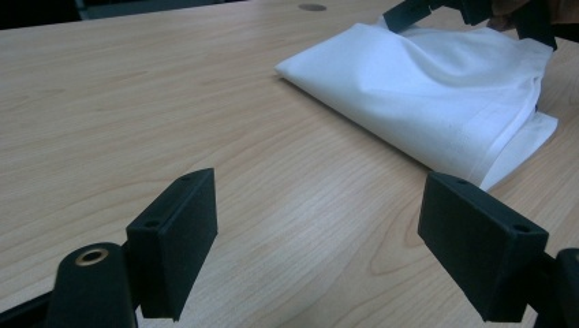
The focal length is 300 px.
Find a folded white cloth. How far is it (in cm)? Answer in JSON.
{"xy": [425, 89], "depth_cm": 23.6}
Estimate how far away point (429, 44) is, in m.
0.268
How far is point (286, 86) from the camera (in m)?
0.286
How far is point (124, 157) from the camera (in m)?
0.199
